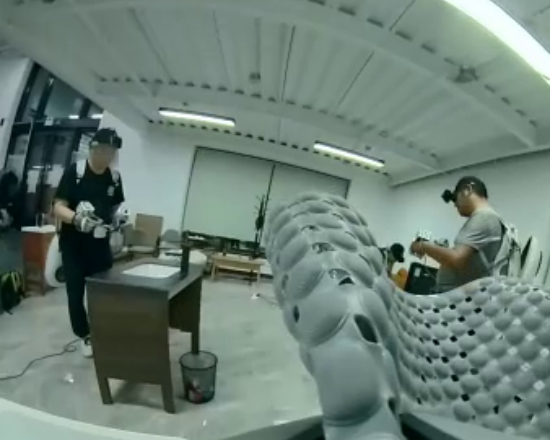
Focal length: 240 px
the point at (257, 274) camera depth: 4.72 meters.
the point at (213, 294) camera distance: 3.67 meters.
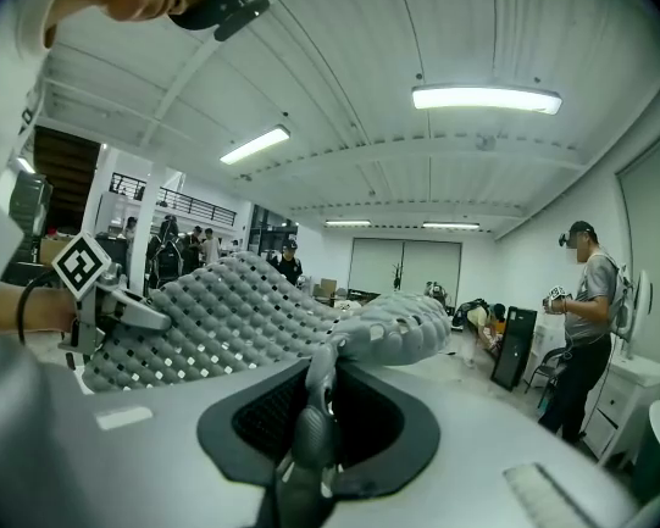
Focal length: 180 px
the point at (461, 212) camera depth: 3.00 meters.
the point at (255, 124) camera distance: 1.82 meters.
